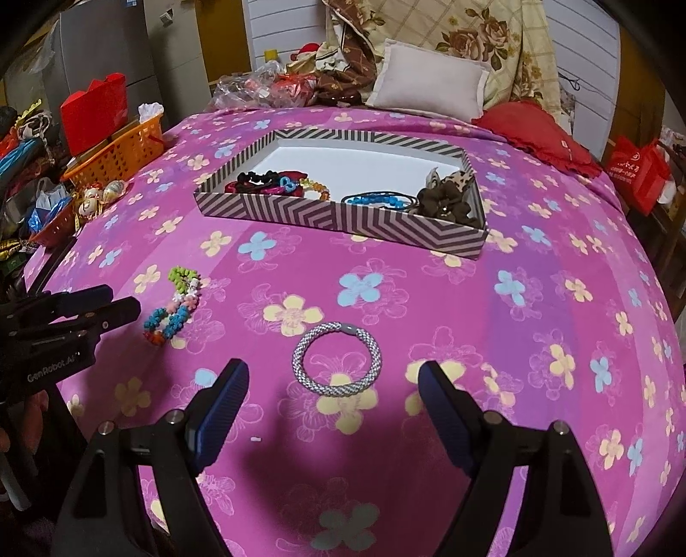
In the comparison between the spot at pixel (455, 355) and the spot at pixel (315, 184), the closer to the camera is the spot at pixel (455, 355).
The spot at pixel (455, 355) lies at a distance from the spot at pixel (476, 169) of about 35.1 cm.
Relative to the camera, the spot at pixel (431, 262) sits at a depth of 22.9 cm.
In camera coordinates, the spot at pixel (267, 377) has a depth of 17.2 cm.
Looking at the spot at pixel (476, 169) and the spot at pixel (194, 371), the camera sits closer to the spot at pixel (194, 371).
